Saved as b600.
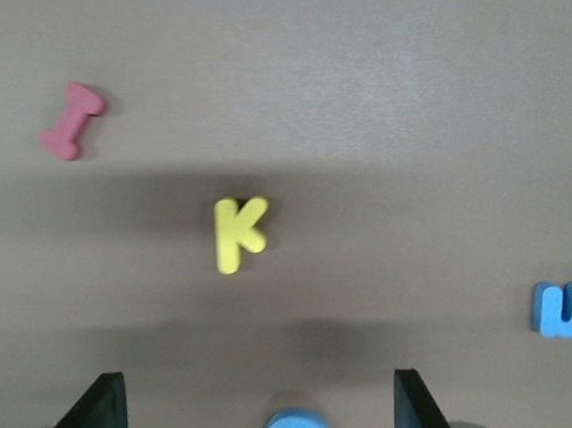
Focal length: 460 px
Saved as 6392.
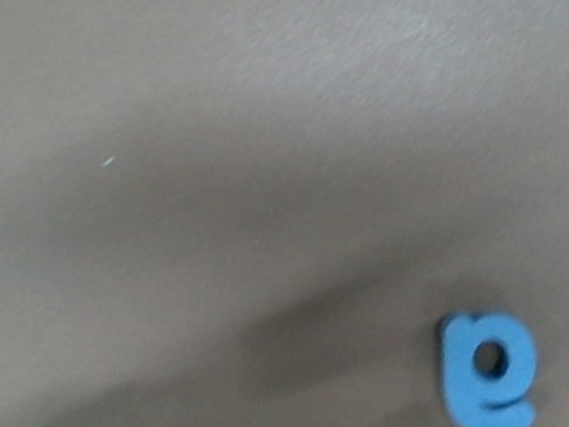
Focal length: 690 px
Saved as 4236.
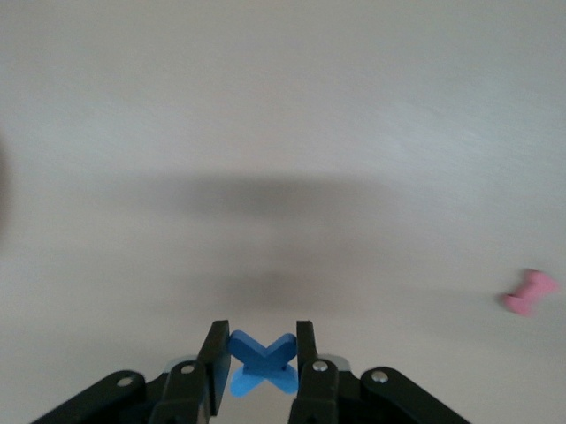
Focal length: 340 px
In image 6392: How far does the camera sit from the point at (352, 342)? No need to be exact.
Looks like 19 centimetres.

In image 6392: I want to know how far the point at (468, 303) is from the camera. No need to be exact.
It's roughly 18 centimetres from the lens.

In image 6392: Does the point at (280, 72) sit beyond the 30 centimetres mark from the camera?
no

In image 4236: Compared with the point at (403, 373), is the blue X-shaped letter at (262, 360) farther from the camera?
no

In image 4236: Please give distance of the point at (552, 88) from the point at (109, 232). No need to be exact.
Roughly 34 centimetres in a straight line.

